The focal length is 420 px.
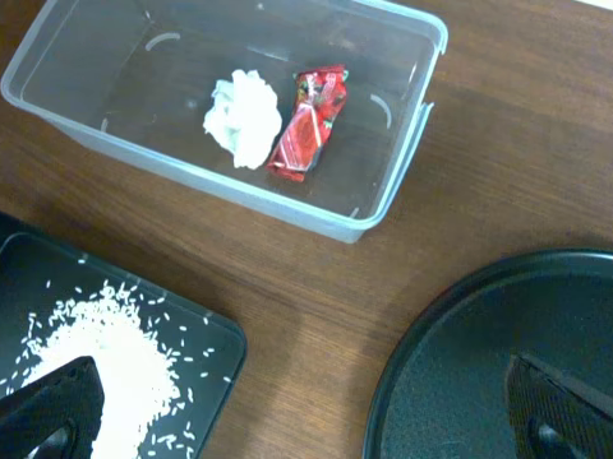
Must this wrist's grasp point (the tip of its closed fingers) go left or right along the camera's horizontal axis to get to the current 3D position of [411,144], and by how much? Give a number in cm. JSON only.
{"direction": "right", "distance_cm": 7.9}

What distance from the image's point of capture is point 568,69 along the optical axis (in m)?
0.424

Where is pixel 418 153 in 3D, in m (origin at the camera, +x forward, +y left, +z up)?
(0.402, -0.108, 0.074)

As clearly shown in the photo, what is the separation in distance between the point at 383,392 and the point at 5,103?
474mm

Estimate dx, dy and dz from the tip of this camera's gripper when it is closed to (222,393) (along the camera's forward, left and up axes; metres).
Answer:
(0.248, 0.068, -0.102)

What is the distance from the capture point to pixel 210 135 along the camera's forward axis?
412mm

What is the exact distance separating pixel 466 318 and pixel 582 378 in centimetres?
10.3

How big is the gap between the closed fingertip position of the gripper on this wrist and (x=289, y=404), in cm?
27.1

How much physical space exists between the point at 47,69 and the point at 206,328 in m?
0.258

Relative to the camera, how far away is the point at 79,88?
0.389 metres

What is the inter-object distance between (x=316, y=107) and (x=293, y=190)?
0.258 ft

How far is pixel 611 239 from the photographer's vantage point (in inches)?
14.68

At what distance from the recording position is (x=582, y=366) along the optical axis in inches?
13.37

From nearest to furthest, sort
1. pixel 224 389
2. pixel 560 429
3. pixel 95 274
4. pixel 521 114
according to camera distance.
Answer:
pixel 560 429 → pixel 224 389 → pixel 95 274 → pixel 521 114

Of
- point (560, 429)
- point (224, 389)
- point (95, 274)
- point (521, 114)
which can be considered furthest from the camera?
point (521, 114)

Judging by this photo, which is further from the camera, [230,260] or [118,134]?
[118,134]

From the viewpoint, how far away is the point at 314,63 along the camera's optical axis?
42.4 cm

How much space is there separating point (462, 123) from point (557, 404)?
37.8cm

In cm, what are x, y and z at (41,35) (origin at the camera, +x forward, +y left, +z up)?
(33.3, 21.5, 15.8)

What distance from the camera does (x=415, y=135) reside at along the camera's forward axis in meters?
0.305

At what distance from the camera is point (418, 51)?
35.7 cm

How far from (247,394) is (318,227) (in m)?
0.152

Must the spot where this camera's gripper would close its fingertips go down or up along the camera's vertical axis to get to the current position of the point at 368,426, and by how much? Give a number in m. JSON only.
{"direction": "down", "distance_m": 0.123}

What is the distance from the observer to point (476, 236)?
0.377 meters

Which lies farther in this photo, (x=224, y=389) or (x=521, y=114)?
(x=521, y=114)

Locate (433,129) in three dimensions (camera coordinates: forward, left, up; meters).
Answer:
(0.409, -0.125, 0.099)

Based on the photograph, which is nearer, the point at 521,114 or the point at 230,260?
the point at 230,260
